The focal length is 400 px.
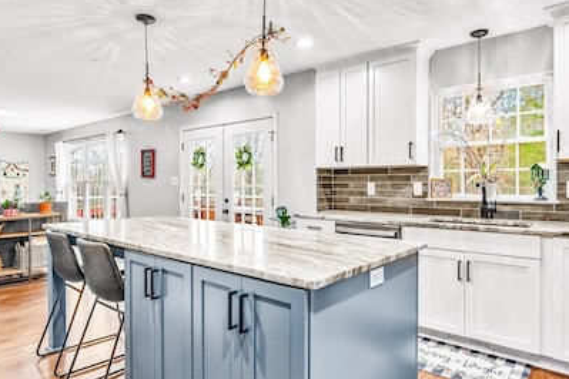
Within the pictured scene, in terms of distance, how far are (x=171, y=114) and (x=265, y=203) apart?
2.26 meters

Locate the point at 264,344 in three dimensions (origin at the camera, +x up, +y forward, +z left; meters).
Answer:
(-0.56, 1.46, 0.07)

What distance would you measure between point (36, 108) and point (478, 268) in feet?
21.4

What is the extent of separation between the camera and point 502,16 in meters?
2.80

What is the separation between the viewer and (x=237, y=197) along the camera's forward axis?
5.15 meters

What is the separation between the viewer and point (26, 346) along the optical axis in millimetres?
3131

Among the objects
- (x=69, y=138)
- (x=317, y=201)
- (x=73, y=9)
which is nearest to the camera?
(x=73, y=9)

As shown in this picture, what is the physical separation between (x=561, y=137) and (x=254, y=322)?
2.49 meters

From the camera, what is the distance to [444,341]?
300 centimetres

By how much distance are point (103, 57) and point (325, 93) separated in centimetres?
216

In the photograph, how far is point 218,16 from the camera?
2.88 metres

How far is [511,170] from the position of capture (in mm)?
3244

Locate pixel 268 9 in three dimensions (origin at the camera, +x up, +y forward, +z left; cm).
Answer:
(124, 275, 10)

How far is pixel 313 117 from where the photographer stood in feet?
13.9

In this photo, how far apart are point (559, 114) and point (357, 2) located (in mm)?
1591

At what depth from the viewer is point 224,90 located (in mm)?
5204

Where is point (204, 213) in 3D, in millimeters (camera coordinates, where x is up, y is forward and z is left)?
(-318, 5586, 1086)

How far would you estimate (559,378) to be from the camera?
246 cm

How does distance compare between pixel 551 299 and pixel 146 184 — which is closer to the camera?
pixel 551 299

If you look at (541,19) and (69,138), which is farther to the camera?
(69,138)

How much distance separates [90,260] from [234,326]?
1.09 metres

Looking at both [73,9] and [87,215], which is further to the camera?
[87,215]

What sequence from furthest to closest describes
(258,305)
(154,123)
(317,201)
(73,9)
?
(154,123)
(317,201)
(73,9)
(258,305)
